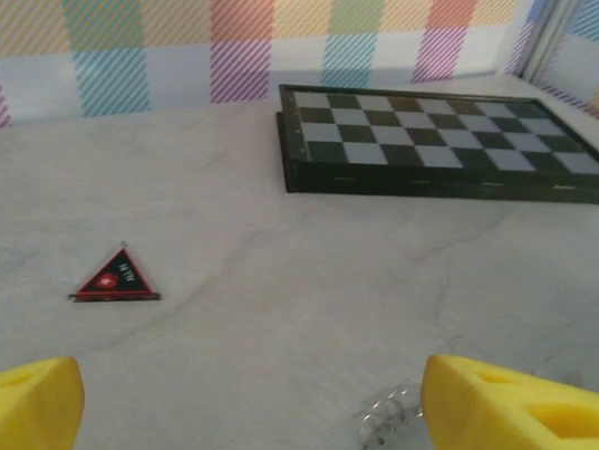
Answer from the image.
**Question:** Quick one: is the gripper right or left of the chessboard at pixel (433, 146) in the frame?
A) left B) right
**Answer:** A) left

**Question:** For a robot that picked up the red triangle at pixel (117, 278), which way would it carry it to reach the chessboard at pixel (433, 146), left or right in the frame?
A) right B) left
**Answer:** A) right

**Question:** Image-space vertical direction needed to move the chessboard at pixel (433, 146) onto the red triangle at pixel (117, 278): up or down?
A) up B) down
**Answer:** B) down

